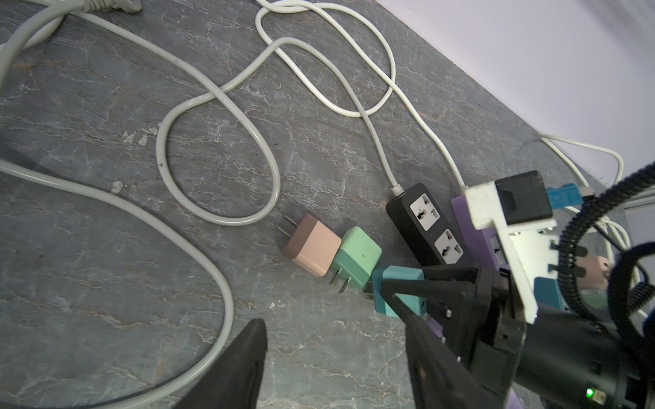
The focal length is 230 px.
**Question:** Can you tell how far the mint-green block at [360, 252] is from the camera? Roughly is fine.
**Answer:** It's roughly 23 cm from the lens.

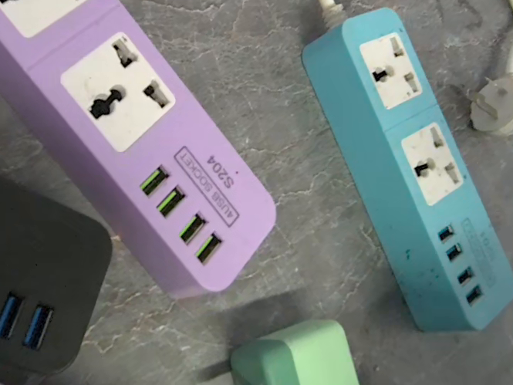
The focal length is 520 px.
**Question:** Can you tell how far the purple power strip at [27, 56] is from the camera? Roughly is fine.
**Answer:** It's roughly 18 cm from the lens.

